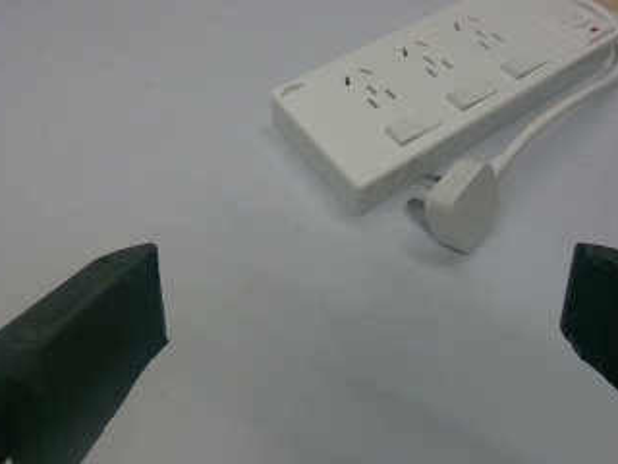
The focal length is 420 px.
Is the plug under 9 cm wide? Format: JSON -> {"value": true}
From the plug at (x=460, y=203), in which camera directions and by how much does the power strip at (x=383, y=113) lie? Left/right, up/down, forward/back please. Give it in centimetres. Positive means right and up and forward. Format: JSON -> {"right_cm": -2.9, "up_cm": 5.2, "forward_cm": 4.0}
